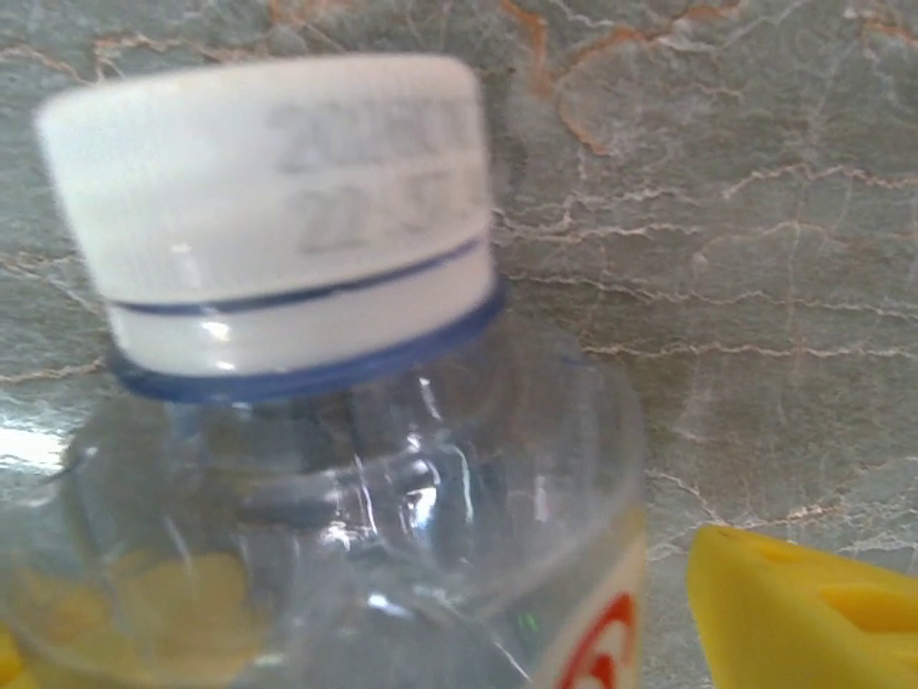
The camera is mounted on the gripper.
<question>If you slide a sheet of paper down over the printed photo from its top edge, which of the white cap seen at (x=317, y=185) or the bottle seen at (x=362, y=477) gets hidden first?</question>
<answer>the white cap</answer>
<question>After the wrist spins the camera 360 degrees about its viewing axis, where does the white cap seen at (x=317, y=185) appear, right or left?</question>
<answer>left</answer>
